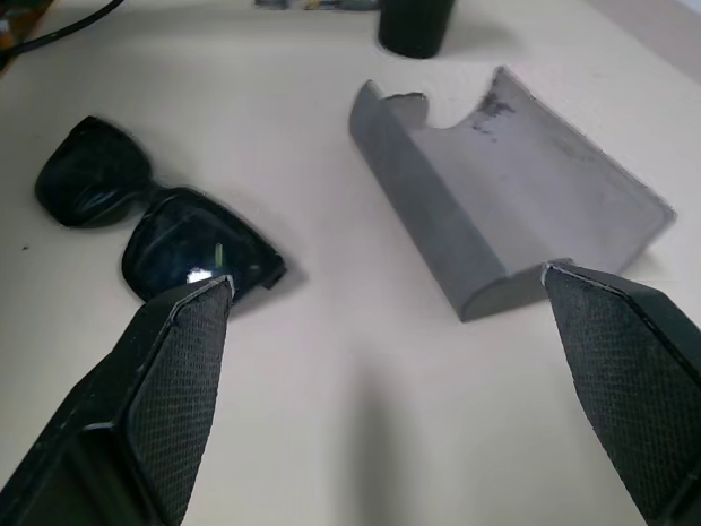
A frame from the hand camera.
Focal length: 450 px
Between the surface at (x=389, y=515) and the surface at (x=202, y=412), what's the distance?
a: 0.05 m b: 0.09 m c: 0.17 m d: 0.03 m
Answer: b: 0.09 m
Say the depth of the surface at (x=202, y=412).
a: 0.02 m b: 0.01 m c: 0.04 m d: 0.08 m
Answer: d: 0.08 m
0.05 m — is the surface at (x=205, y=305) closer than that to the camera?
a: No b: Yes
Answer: a: No
